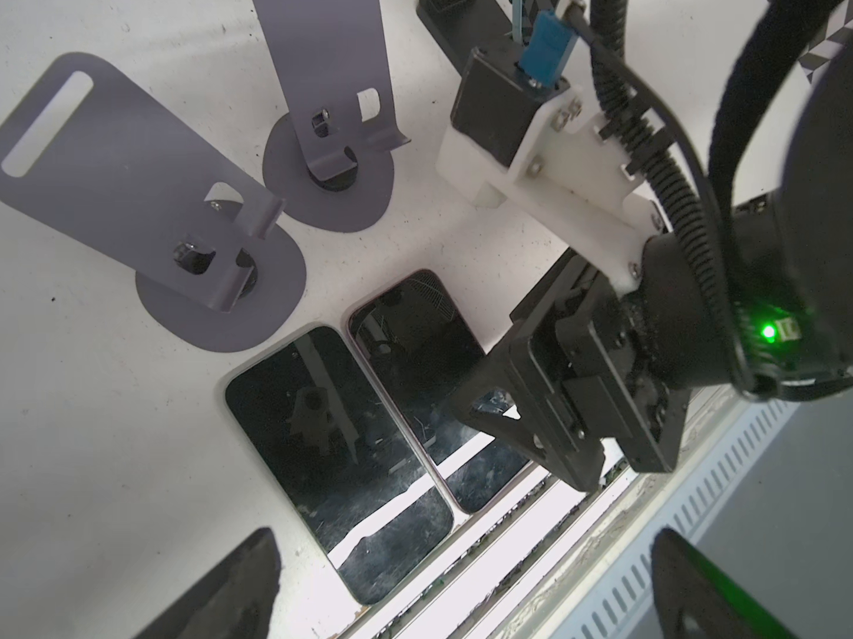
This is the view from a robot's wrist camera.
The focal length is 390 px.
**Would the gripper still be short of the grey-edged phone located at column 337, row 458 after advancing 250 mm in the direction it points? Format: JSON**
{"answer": false}

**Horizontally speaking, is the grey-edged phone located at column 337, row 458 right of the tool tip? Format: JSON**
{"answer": false}

